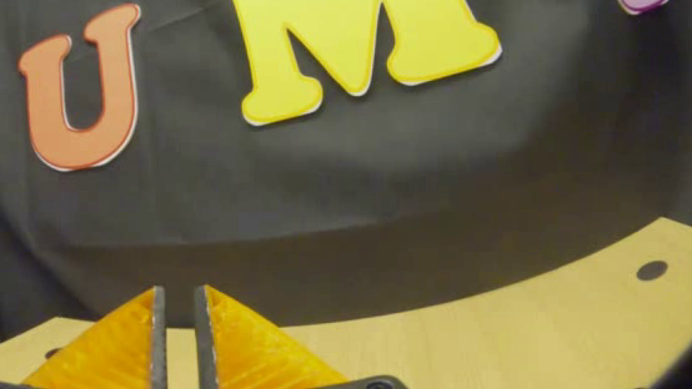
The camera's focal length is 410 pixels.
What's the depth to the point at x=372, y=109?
50.1 centimeters.
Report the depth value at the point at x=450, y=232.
52.1 centimeters.
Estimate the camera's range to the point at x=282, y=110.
51.8 centimeters.
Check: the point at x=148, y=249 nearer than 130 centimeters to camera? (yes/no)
Yes.
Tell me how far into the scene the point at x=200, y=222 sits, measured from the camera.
55.6 centimeters.
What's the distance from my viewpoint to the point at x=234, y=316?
12.6 centimeters.
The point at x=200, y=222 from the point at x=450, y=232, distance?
35.1 centimeters.
